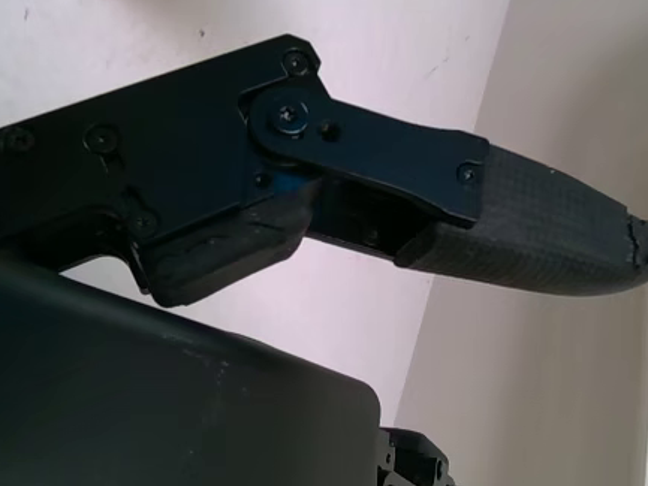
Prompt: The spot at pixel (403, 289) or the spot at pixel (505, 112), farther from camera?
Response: spot at pixel (505, 112)

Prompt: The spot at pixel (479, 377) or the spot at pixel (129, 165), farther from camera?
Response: spot at pixel (479, 377)

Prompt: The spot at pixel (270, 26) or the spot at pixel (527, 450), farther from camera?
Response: spot at pixel (527, 450)

